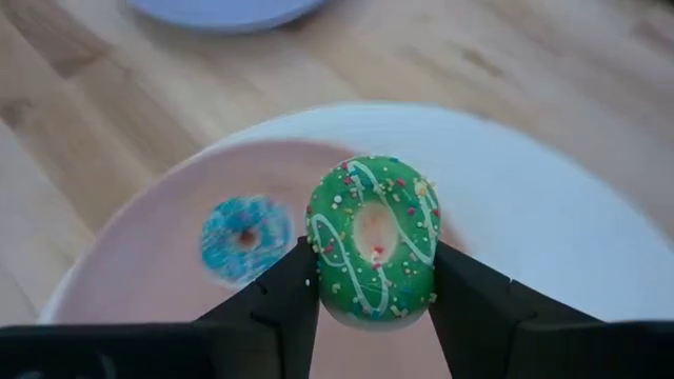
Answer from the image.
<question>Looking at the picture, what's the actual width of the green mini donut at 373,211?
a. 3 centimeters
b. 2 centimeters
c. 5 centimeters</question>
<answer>a</answer>
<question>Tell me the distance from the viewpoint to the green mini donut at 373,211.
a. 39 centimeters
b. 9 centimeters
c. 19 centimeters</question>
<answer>b</answer>
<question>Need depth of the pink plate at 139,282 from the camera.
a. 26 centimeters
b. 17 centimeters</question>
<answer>b</answer>
